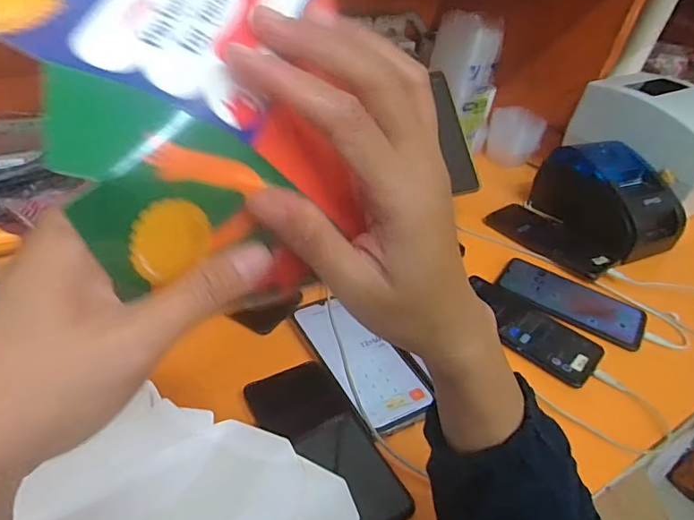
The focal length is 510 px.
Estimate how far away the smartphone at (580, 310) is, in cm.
61.2
